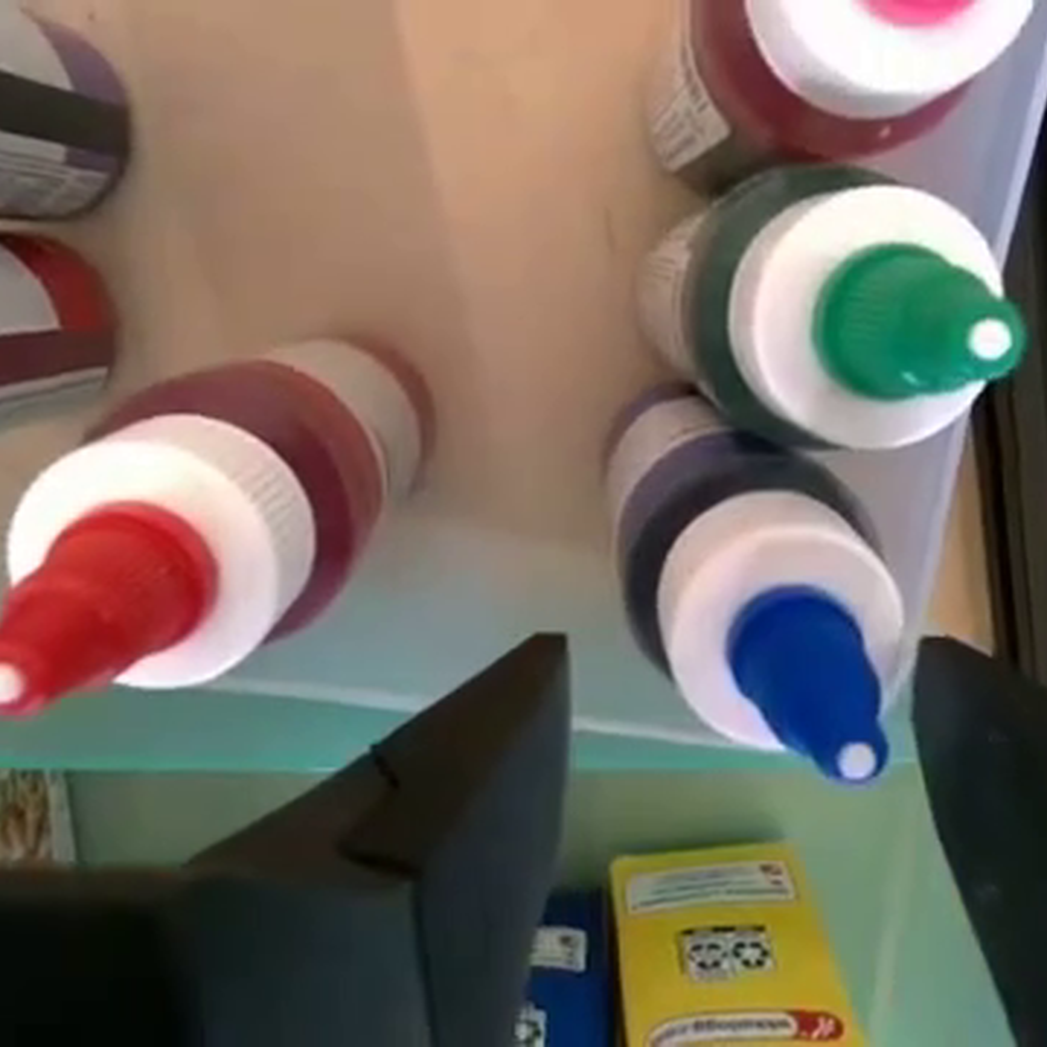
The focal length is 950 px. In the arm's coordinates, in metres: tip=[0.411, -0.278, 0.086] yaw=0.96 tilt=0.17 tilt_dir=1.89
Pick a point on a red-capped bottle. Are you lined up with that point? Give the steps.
Red-capped bottle: at (173, 568)
Spot straight below the gripper: (753, 677)
Offset right in the picture ~ -0.059 m
Offset up in the picture ~ 0.018 m
Picture right, in the arm's axes = (cos(yaw), sin(yaw)) = (cos(0.96), sin(0.96)) = (0.574, 0.819)
Picture up, in the arm's axes = (-sin(yaw), cos(yaw)) = (-0.819, 0.574)
Move = offset right * picture right + offset up * picture up = -0.059 * (0.574, 0.819) + 0.018 * (-0.819, 0.574) = (-0.049, -0.038) m
Target = tip + move = (0.411, -0.278) + (-0.049, -0.038) = (0.362, -0.316) m
Length of the move = sqrt((-0.049)**2 + (-0.038)**2) = 0.062 m
Lined up (within 0.02 m)? 0.062 >= 0.02, so no
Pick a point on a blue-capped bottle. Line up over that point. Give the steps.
Blue-capped bottle: at (751, 594)
Spot straight below the gripper: (753, 677)
Offset right in the picture ~ -0.001 m
Offset up in the picture ~ 0.012 m
Picture right, in the arm's axes = (cos(yaw), sin(yaw)) = (cos(0.96), sin(0.96)) = (0.574, 0.819)
Picture up, in the arm's axes = (-sin(yaw), cos(yaw)) = (-0.819, 0.574)
Move = offset right * picture right + offset up * picture up = -0.001 * (0.574, 0.819) + 0.012 * (-0.819, 0.574) = (-0.010, 0.006) m
Target = tip + move = (0.411, -0.278) + (-0.010, 0.006) = (0.401, -0.272) m
Length of the move = sqrt((-0.010)**2 + 0.006**2) = 0.012 m
Lined up already (within 0.02 m)? 0.012 < 0.02, so yes
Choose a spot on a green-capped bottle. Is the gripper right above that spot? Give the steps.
Green-capped bottle: at (856, 306)
Spot straight below the gripper: (753, 677)
Offset right in the picture ~ 0.007 m
Offset up in the picture ~ 0.043 m
Picture right, in the arm's axes = (cos(yaw), sin(yaw)) = (cos(0.96), sin(0.96)) = (0.574, 0.819)
Picture up, in the arm's axes = (-sin(yaw), cos(yaw)) = (-0.819, 0.574)
Move = offset right * picture right + offset up * picture up = 0.007 * (0.574, 0.819) + 0.043 * (-0.819, 0.574) = (-0.031, 0.030) m
Target = tip + move = (0.411, -0.278) + (-0.031, 0.030) = (0.380, -0.248) m
Length of the move = sqrt((-0.031)**2 + 0.030**2) = 0.043 m
Lined up (within 0.02 m)? 0.043 >= 0.02, so no
